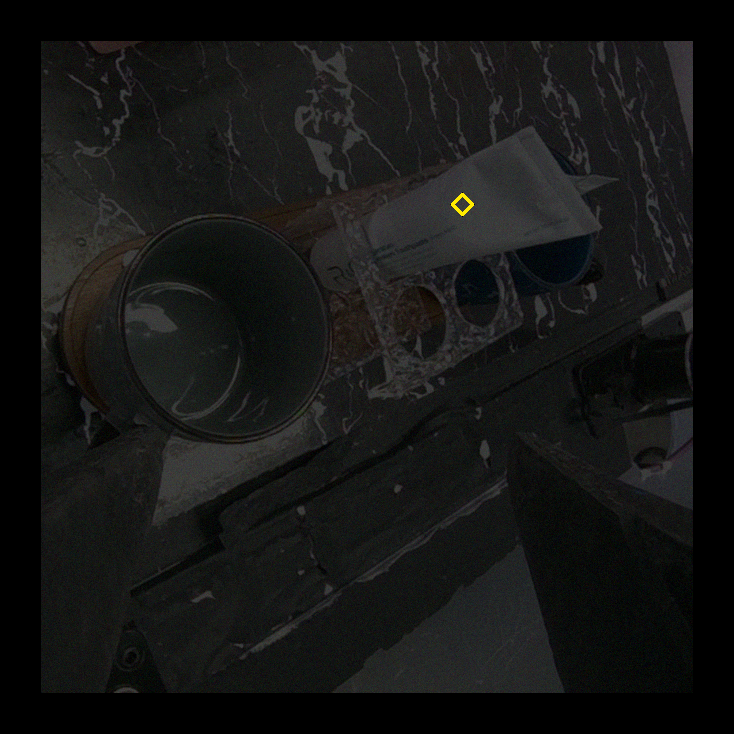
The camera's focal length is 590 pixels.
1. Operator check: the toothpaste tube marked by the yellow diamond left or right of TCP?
right
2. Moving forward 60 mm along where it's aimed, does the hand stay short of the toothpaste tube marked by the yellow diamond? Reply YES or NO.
YES
